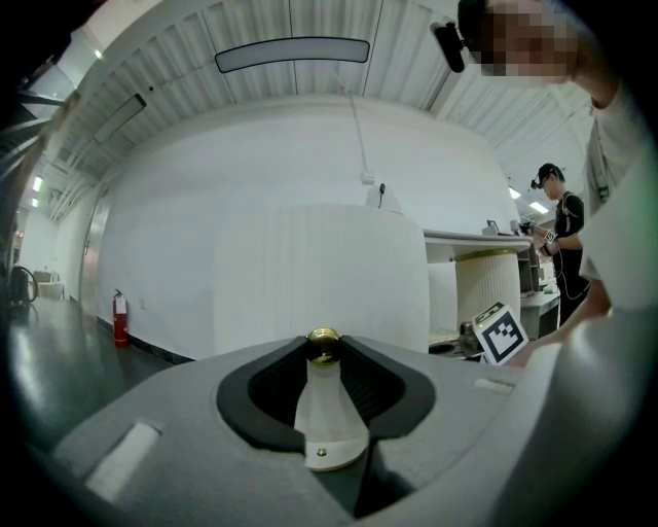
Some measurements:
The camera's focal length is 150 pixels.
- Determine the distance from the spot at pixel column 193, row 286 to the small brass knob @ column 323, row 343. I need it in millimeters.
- 1133 millimeters.
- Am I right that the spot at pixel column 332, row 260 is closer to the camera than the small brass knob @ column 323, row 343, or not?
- No.
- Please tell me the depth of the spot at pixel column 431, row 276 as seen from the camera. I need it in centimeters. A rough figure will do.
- 87 centimeters.
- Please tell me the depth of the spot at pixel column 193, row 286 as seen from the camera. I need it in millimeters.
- 828 millimeters.
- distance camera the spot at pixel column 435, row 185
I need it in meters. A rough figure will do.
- 1.03 meters.
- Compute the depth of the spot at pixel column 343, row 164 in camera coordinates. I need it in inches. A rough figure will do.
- 40 inches.
